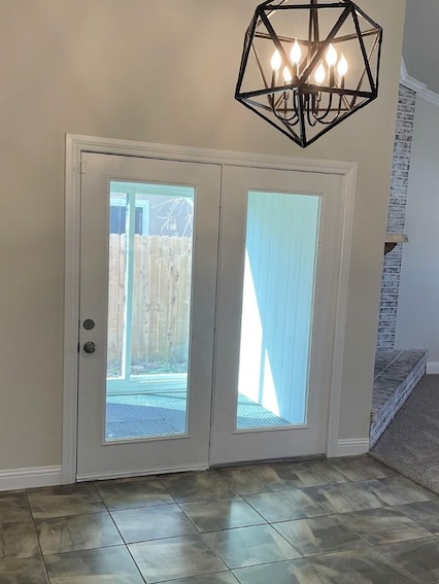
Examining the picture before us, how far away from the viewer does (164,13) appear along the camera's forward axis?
11.7 ft

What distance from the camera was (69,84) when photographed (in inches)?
135

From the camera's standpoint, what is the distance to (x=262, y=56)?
3711 millimetres

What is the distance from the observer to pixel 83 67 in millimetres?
3443

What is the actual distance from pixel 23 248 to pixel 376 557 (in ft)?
8.06

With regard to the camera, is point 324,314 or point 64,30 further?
point 324,314

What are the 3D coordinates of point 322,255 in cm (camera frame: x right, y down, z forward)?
(68, -23, 406)

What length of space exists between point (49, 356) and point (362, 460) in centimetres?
224

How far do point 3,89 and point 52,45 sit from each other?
0.35 meters

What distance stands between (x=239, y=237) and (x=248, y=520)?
1696 mm

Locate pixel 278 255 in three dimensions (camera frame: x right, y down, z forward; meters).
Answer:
(0.39, -0.23, 4.02)

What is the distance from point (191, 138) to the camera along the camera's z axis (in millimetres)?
3688

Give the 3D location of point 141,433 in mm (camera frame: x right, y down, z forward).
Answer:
(-485, 881, 3785)

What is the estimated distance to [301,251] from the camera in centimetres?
406

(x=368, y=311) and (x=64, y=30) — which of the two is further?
(x=368, y=311)

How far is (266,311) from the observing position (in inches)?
159

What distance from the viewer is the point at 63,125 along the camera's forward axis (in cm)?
344

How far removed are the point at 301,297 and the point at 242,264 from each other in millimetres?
489

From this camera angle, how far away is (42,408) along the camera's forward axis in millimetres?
3547

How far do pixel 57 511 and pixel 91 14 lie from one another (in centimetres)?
270
